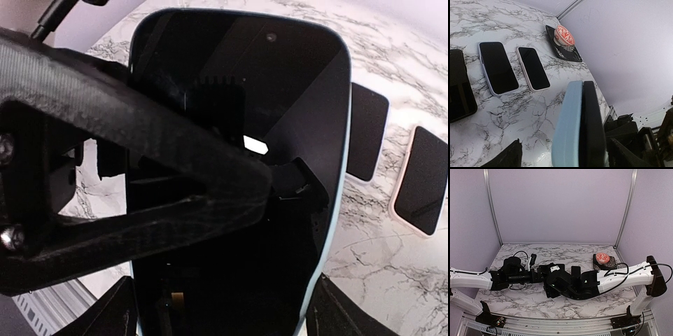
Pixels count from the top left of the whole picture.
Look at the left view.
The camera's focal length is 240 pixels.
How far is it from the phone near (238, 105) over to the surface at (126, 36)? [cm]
52.2 cm
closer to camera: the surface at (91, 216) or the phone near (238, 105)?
the phone near (238, 105)
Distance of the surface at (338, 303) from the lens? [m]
0.065 m
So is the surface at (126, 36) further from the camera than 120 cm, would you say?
no
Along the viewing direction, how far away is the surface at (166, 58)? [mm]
70 mm
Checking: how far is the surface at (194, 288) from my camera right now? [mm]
81 mm
